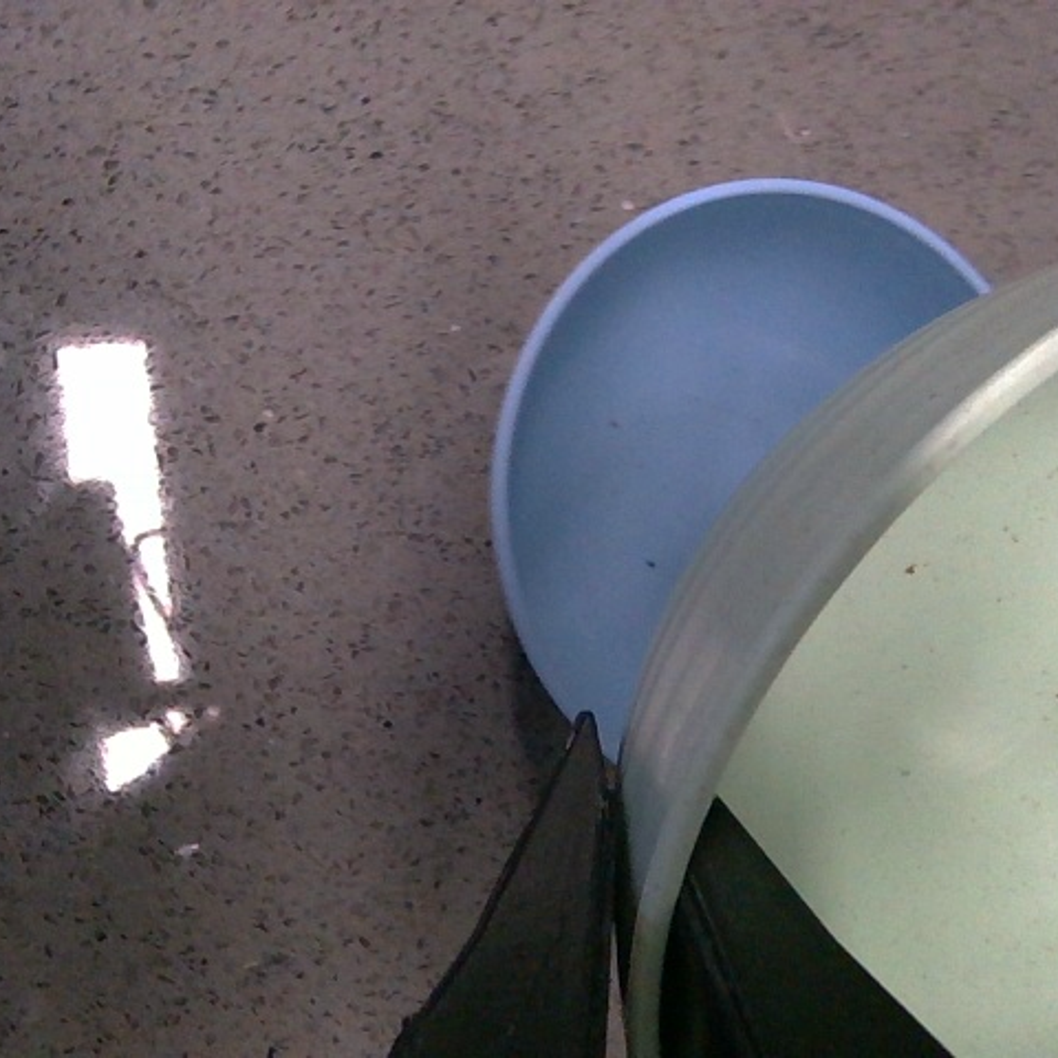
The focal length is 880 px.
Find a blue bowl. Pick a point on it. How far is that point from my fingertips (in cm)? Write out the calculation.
Where the fingertips would meet: at (587, 737), depth: about 10.0 cm
Blue bowl: at (741, 298), depth: about 20.4 cm
Ahead = object depth - fingertip depth = 20.4 - 10.0 = 10.4 cm
Right of the fingertips: about 4.4 cm
Down from the fingertips: about -7.9 cm
Total distance = sqrt(ahead^2 + right^2 + down^2) = sqrt(10.4^2 + 4.4^2 + (-7.9)^2) = 13.8 cm
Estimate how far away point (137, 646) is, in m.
0.198
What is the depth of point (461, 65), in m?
0.221
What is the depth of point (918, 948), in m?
0.134
